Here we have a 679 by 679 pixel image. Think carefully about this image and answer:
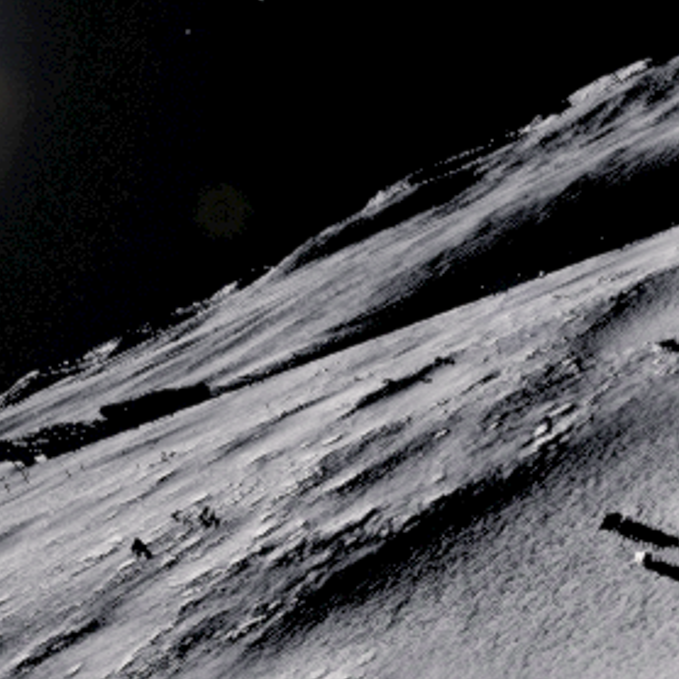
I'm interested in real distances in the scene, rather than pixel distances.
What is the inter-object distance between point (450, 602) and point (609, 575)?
0.33 meters

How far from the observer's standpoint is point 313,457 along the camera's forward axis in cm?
329

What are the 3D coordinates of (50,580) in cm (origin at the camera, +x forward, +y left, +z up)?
(342, 120, -98)

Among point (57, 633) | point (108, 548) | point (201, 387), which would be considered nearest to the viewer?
point (57, 633)

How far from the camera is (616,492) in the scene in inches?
67.3

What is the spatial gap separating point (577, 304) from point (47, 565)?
276cm

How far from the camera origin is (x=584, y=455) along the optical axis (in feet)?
6.49

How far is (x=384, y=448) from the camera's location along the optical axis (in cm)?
293

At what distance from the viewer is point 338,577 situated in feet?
6.54

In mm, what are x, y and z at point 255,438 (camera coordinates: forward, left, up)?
(4331, 450, -516)

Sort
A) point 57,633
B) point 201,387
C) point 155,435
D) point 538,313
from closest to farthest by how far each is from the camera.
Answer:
point 57,633 < point 538,313 < point 155,435 < point 201,387

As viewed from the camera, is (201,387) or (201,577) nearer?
(201,577)

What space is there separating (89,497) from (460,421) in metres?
3.09

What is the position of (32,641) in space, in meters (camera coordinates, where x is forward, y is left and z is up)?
(2.71, 1.00, -0.97)

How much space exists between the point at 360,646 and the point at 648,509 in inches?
24.7

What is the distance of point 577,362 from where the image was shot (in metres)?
2.80

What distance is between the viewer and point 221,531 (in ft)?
9.52

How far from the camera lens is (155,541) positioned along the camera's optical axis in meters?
3.21

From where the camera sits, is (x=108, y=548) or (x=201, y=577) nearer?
(x=201, y=577)

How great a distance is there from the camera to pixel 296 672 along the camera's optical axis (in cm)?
164

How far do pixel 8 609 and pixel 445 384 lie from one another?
6.53 feet

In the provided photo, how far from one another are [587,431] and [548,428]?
6.9 inches

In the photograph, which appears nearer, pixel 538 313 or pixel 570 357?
pixel 570 357
